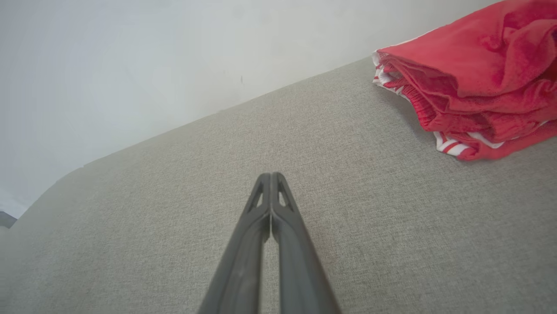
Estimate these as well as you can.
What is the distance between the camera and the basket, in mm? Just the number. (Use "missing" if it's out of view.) missing
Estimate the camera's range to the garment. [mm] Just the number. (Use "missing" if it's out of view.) 133
